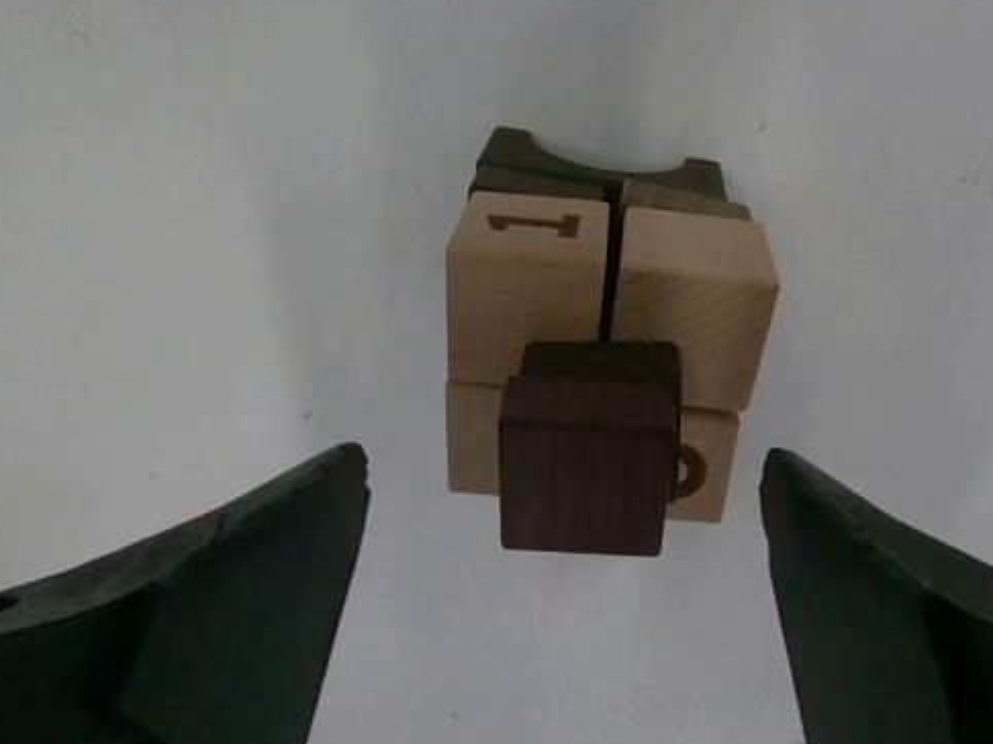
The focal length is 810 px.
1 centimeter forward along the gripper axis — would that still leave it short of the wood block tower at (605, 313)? Yes
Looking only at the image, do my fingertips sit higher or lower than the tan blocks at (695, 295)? Lower
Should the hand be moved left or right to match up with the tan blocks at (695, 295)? right
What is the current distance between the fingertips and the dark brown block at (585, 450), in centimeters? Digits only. 1.4
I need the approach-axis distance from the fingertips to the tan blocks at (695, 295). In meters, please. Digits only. 0.025
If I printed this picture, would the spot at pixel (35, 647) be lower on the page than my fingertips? Yes
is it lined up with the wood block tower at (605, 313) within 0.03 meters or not Yes
